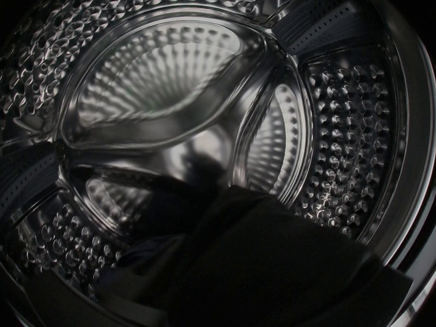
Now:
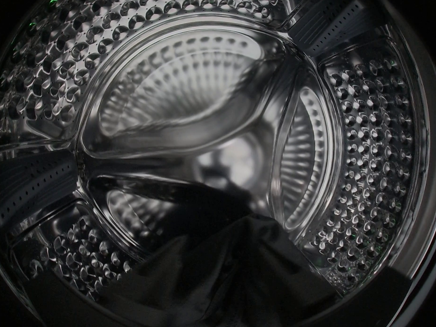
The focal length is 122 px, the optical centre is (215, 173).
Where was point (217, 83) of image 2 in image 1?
[195, 72]
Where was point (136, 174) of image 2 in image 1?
[114, 164]
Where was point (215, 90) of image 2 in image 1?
[193, 79]
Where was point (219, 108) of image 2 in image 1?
[195, 99]
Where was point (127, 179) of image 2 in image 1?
[104, 168]
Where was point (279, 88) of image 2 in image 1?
[255, 83]
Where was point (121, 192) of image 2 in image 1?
[99, 180]
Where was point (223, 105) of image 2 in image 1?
[199, 95]
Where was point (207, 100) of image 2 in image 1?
[183, 90]
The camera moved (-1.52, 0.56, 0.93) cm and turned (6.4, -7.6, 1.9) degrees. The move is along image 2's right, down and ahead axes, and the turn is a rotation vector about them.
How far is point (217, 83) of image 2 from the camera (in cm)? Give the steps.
Same point in image 1: (195, 72)
Lens distortion: too large to triangulate
Depth ≈ 13.8 cm
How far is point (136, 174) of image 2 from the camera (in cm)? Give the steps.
Same point in image 1: (114, 164)
Lens distortion: too large to triangulate
Depth ≈ 14.8 cm
